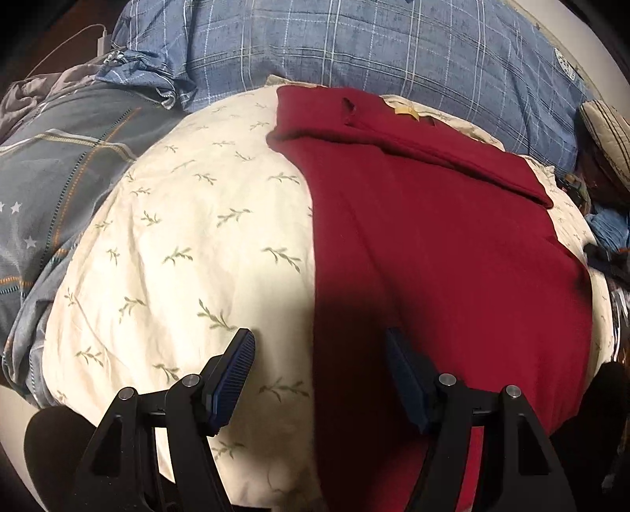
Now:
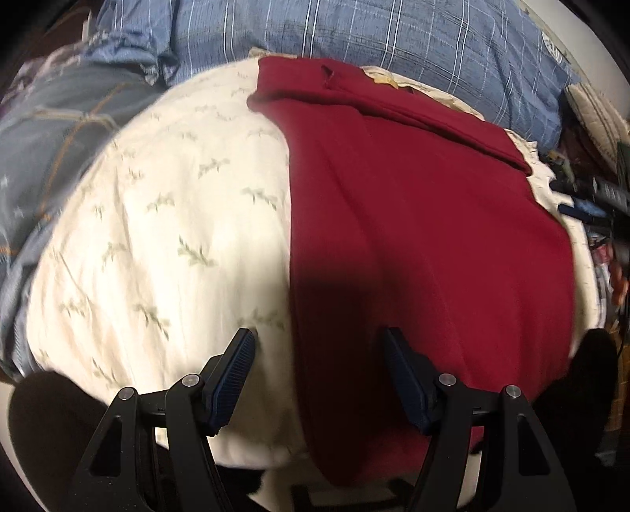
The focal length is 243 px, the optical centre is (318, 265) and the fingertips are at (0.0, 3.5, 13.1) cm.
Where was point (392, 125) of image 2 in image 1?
[416, 164]
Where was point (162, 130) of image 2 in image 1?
[179, 166]
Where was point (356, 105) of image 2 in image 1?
[378, 144]
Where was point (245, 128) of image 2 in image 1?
[265, 171]
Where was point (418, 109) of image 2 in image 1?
[442, 147]
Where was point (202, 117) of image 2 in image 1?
[221, 154]
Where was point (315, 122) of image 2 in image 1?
[337, 165]
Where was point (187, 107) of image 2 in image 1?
[204, 140]
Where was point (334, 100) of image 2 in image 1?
[356, 139]
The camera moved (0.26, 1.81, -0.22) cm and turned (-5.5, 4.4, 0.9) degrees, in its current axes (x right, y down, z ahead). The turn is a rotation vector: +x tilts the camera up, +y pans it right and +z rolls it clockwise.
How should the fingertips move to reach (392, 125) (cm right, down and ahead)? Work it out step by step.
Match in image 1: (416, 164)
Lens distortion: too large to triangulate
Estimated depth ≈ 17.1 cm
Right of the camera ≈ 6.2 cm
Down from the camera ≈ -11.7 cm
From the fingertips = (right, down, depth) - fingertips = (6.2, -11.7, 17.1) - (0.0, 3.5, 13.1) = (6.2, -15.2, 4.0) cm
Would closing now pinch that exact spot? no
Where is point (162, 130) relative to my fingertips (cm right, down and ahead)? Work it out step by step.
Match in image 1: (179, 166)
Lens distortion: too large to triangulate
Estimated depth ≈ 13.9 cm
Right of the camera ≈ -12.2 cm
Down from the camera ≈ -10.6 cm
From the fingertips = (right, down, depth) - fingertips = (-12.2, -10.6, 13.9) - (0.0, 3.5, 13.1) = (-12.2, -14.1, 0.8) cm
Would closing now pinch that exact spot? no
